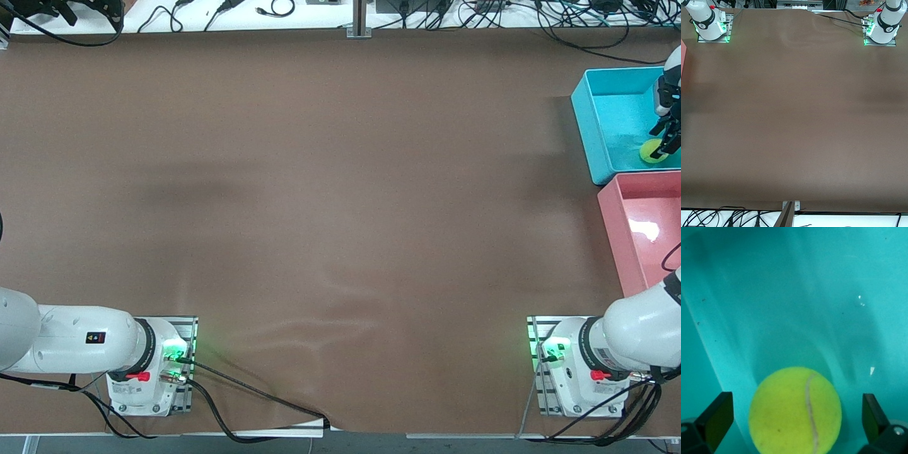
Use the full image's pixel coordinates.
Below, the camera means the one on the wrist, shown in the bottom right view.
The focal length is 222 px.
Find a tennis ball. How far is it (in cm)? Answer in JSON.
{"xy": [795, 411], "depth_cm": 13.8}
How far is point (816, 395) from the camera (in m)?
0.145
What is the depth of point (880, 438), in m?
0.098
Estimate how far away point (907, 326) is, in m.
0.165
